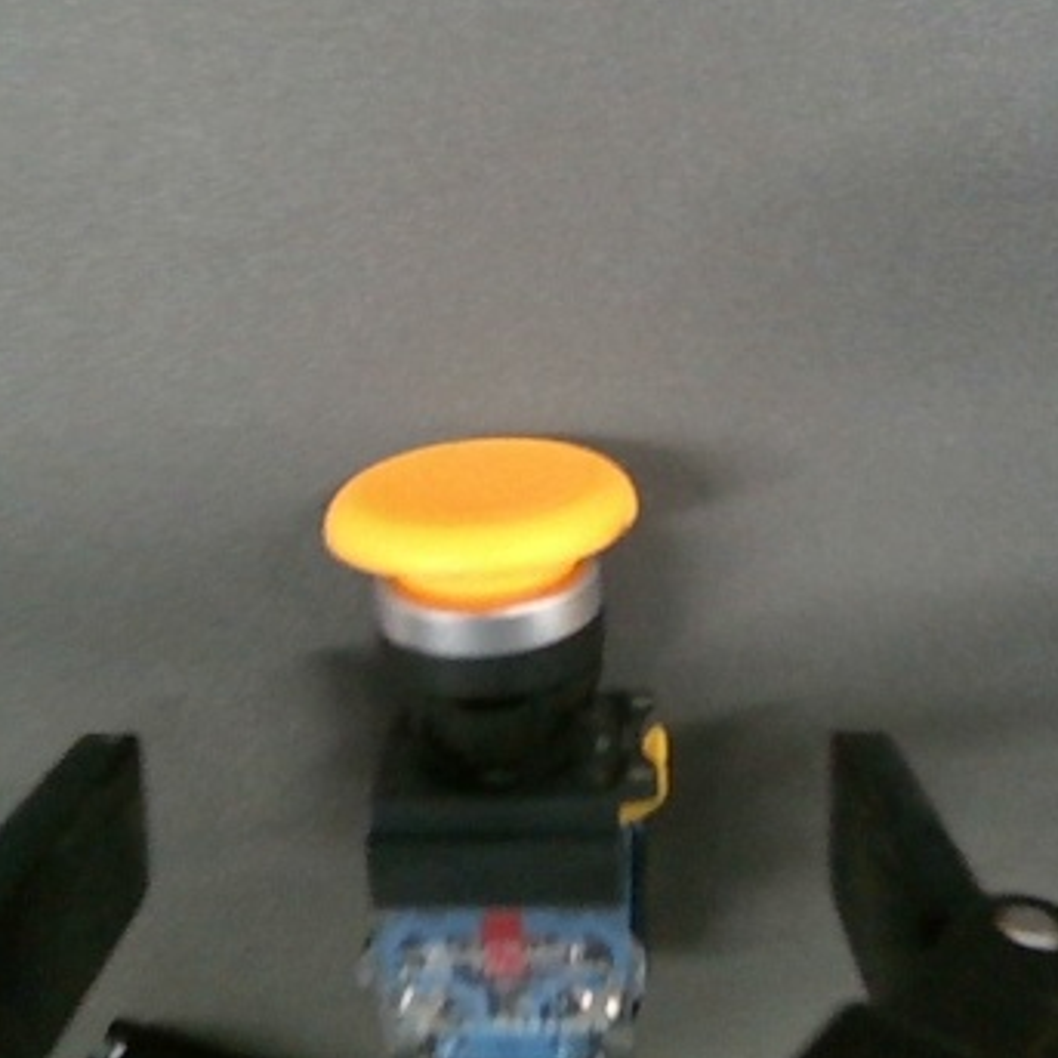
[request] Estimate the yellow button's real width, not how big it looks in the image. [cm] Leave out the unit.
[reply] 4
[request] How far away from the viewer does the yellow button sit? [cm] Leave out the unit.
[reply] 15
